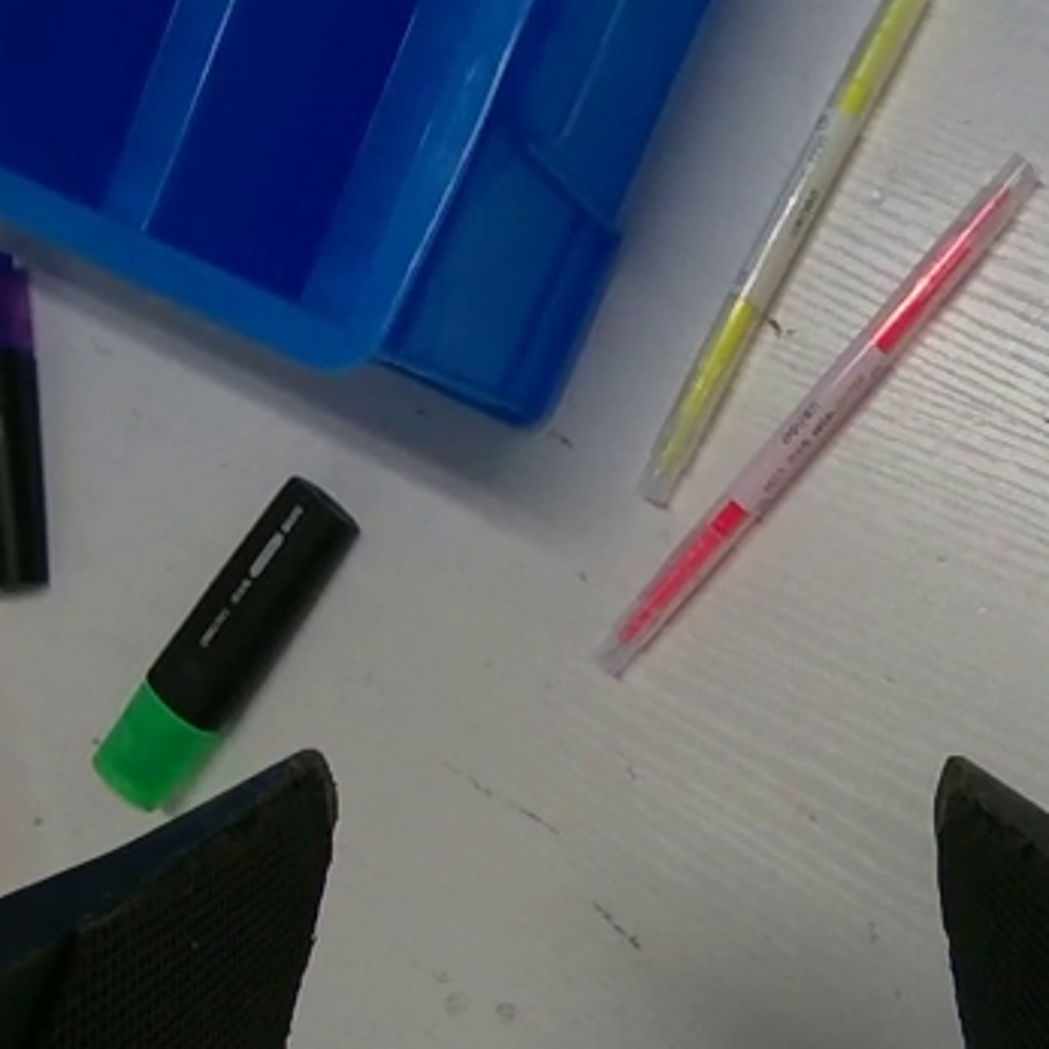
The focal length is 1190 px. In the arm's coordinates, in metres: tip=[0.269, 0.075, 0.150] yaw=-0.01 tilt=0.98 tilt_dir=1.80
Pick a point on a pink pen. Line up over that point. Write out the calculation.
Pink pen: pixel (971, 237)
Spot straight below the gripper: (856, 749)
Error right in the picture ≈ 0.029 m
Error up in the picture ≈ 0.116 m
Picture right, in the arm's axes = (cos(yaw), sin(yaw)) = (cos(-0.01), sin(-0.01)) = (1.000, -0.010)
Picture up, in the arm's axes = (-sin(yaw), cos(yaw)) = (0.010, 1.000)
Move = error right · picture right + error up · picture up = 0.029 · (1.000, -0.010) + 0.116 · (0.010, 1.000) = (0.030, 0.116) m
New position = tip + move = (0.269, 0.075) + (0.030, 0.116) = (0.299, 0.191) m
Length of the move = √(0.030² + 0.116²) = 0.120 m
Lined up before the move (within 0.02 m)? 0.120 ≥ 0.02, so no
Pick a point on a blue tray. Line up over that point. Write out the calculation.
Blue tray: pixel (355, 131)
Spot straight below the gripper: (856, 749)
Error right in the picture ≈ -0.134 m
Error up in the picture ≈ 0.166 m
Picture right, in the arm's axes = (cos(yaw), sin(yaw)) = (cos(-0.01), sin(-0.01)) = (1.000, -0.010)
Picture up, in the arm's axes = (-sin(yaw), cos(yaw)) = (0.010, 1.000)
Move = error right · picture right + error up · picture up = -0.134 · (1.000, -0.010) + 0.166 · (0.010, 1.000) = (-0.132, 0.167) m
New position = tip + move = (0.269, 0.075) + (-0.132, 0.167) = (0.137, 0.242) m
Length of the move = √((-0.132)² + 0.167²) = 0.213 m
Lined up before the move (within 0.02 m)? 0.213 ≥ 0.02, so no
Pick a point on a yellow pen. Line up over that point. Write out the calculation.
Yellow pen: pixel (832, 146)
Spot straight below the gripper: (856, 749)
Error right in the picture ≈ -0.003 m
Error up in the picture ≈ 0.142 m
Picture right, in the arm's axes = (cos(yaw), sin(yaw)) = (cos(-0.01), sin(-0.01)) = (1.000, -0.010)
Picture up, in the arm's axes = (-sin(yaw), cos(yaw)) = (0.010, 1.000)
Move = error right · picture right + error up · picture up = -0.003 · (1.000, -0.010) + 0.142 · (0.010, 1.000) = (-0.002, 0.142) m
New position = tip + move = (0.269, 0.075) + (-0.002, 0.142) = (0.267, 0.217) m
Length of the move = √((-0.002)² + 0.142²) = 0.142 m
Lined up before the move (within 0.02 m)? 0.142 ≥ 0.02, so no
